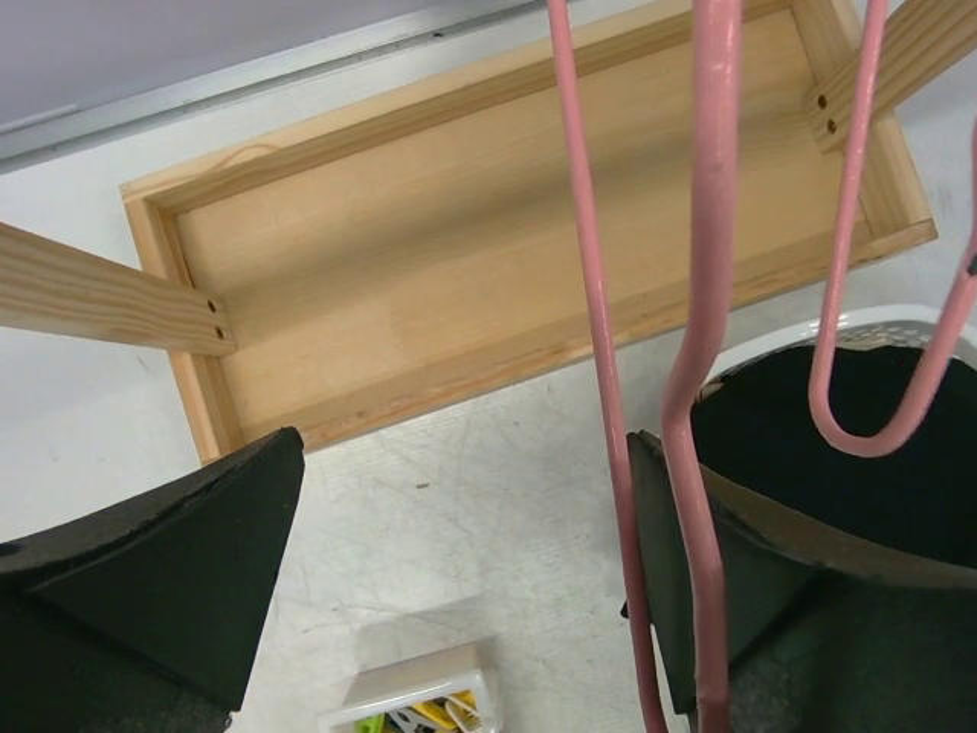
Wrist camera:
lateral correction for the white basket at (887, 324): right
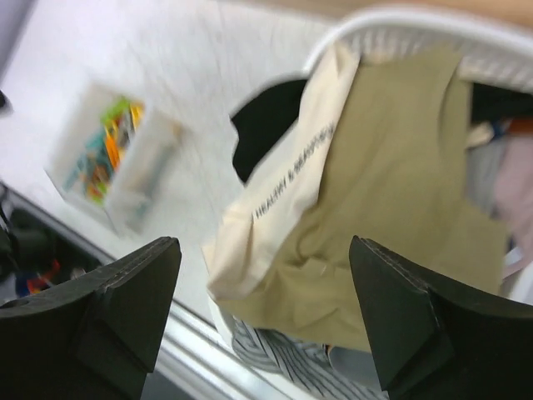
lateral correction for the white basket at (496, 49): right
